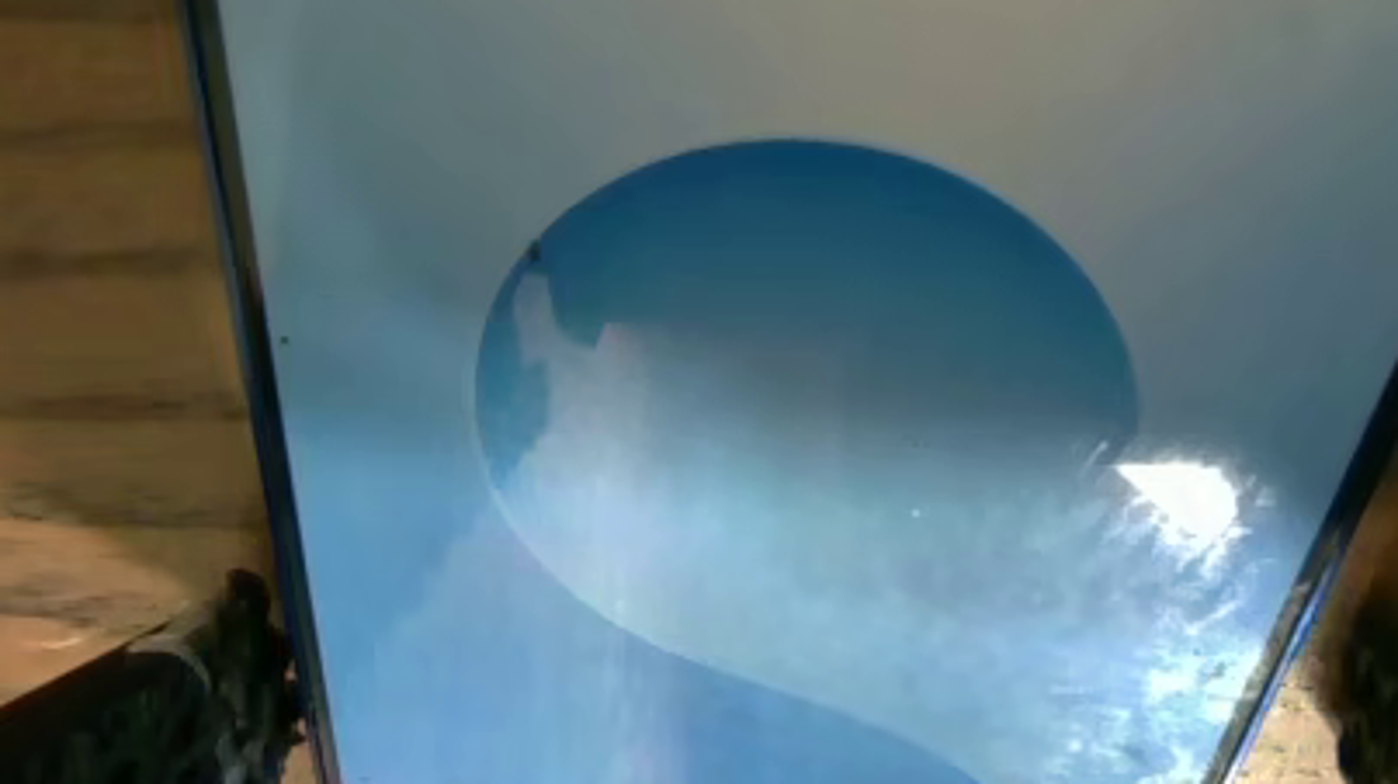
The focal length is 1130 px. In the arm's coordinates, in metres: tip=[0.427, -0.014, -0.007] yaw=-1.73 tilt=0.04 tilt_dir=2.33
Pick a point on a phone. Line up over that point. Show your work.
Phone: pixel (882, 53)
Going straight down, the gripper lands at: (816, 681)
Error right in the image ≈ 0.003 m
Error up in the image ≈ 0.056 m
Image right, in the arm's axes = (cos(yaw), sin(yaw)) = (cos(-1.73), sin(-1.73)) = (-0.159, -0.987)
Image up, in the arm's axes = (-sin(yaw), cos(yaw)) = (0.987, -0.159)
Move = error right × image right + error up × image up = 0.003 × (-0.159, -0.987) + 0.056 × (0.987, -0.159) = (0.055, -0.012) m
Target = tip + move = (0.427, -0.014) + (0.055, -0.012) = (0.482, -0.026) m
Length of the move = √(0.055² + (-0.012)²) = 0.056 m
Lined up before moving (within 0.02 m)? 0.056 ≥ 0.02, so no
